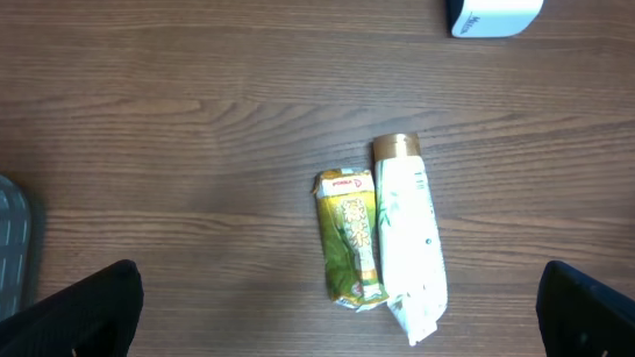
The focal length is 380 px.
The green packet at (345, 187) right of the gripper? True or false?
True.
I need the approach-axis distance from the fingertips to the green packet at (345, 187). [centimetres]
24.8 centimetres.
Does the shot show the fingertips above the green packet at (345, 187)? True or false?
False.
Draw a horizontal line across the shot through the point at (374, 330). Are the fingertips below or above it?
Above.
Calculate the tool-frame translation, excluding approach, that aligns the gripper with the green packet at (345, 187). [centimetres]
Right: 1.2 centimetres / down: 12.7 centimetres.
